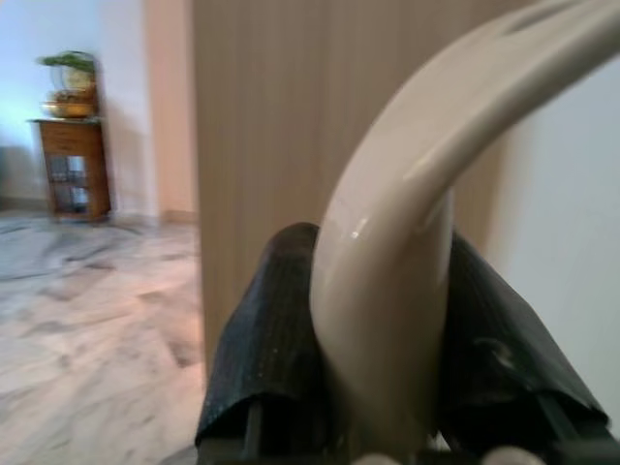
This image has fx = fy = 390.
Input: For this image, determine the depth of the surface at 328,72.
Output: 53.1 cm or so.
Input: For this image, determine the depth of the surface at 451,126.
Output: 6.6 cm or so.
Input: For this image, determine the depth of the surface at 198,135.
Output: 59.6 cm or so.
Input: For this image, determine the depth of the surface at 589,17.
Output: 6.4 cm or so.
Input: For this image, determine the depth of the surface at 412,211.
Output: 6.8 cm or so.
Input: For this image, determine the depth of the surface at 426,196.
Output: 6.7 cm or so.
